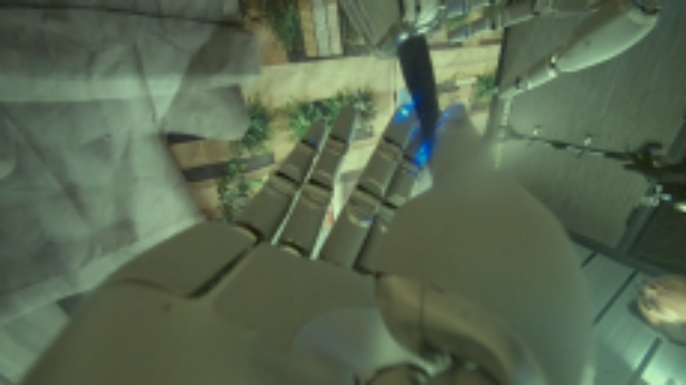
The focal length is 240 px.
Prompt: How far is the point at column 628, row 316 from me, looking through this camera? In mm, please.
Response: 1270 millimetres.

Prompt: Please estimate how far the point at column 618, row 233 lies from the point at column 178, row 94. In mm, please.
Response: 2229 millimetres.

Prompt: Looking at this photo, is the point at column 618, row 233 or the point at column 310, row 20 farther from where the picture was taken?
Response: The point at column 618, row 233.

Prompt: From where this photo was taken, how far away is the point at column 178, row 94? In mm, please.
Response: 455 millimetres.

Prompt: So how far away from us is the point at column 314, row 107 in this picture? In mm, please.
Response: 552 millimetres.

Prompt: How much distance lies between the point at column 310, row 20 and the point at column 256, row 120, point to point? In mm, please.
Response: 217 millimetres.

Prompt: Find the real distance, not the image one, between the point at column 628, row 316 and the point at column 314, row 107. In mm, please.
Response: 1884 millimetres.

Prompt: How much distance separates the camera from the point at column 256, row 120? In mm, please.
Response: 497 millimetres.

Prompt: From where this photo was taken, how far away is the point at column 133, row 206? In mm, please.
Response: 474 millimetres.

